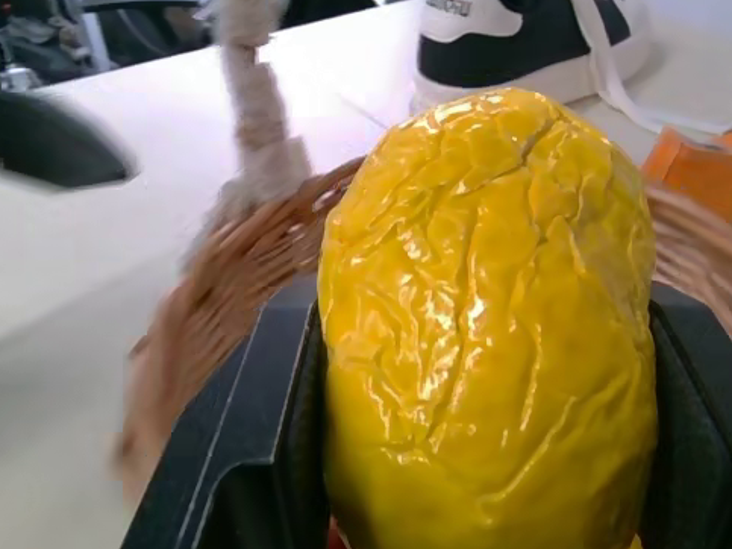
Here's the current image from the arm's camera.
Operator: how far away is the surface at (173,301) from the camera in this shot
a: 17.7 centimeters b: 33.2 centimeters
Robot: a: 17.7 centimeters
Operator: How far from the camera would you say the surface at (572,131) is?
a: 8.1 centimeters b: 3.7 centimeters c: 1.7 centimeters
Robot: a: 8.1 centimeters
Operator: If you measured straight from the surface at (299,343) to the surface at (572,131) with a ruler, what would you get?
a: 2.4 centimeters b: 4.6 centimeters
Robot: b: 4.6 centimeters
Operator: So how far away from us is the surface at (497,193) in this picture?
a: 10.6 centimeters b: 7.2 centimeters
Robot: b: 7.2 centimeters
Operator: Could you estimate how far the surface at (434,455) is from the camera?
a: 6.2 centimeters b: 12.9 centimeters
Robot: a: 6.2 centimeters
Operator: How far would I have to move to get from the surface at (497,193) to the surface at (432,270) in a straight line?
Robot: 1.3 centimeters
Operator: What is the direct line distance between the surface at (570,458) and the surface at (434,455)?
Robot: 1.4 centimeters
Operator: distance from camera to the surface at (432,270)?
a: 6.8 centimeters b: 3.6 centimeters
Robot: a: 6.8 centimeters
